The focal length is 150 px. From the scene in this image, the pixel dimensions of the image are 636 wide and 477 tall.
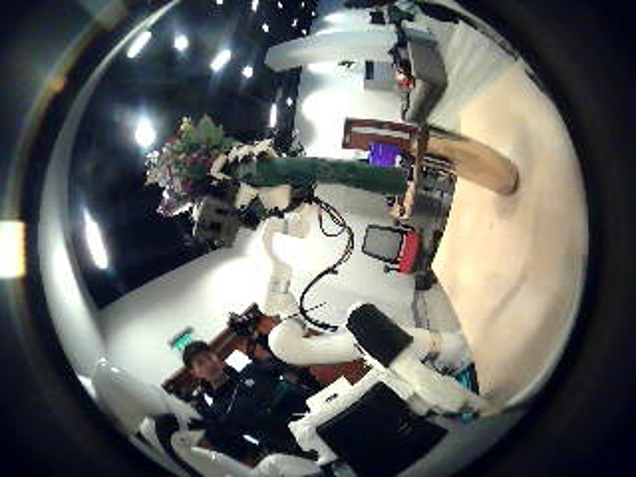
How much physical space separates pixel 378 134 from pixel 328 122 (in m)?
1.370

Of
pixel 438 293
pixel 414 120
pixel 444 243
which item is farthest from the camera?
pixel 414 120

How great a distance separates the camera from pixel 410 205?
1.139 metres

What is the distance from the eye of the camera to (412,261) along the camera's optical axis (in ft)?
4.901

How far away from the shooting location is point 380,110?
116.25 inches

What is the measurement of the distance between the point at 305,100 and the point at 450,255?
4.973 metres

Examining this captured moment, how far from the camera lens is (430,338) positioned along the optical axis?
0.285 m

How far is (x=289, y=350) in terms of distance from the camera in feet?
1.256

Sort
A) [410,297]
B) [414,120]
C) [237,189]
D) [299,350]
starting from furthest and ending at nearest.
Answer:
1. [414,120]
2. [410,297]
3. [299,350]
4. [237,189]

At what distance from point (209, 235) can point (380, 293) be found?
2378 millimetres

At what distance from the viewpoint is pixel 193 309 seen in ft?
4.638

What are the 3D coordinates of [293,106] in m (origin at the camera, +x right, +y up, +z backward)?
(-0.618, 3.733, -3.478)

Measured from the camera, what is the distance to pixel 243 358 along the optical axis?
3.765ft

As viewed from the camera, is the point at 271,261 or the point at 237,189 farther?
the point at 271,261

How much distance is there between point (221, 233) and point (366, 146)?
169.22 inches

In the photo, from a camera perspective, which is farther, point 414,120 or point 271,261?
point 414,120

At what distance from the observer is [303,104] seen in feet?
11.301

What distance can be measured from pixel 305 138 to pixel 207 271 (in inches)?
159.22

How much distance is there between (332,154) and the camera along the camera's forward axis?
3.779 m

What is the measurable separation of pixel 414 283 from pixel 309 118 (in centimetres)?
470.2

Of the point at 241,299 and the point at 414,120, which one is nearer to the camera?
the point at 241,299

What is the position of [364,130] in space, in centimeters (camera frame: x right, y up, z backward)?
(131.8, 275.5, -332.7)

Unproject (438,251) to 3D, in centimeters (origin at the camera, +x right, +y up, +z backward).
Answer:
(57.8, -7.7, -57.4)
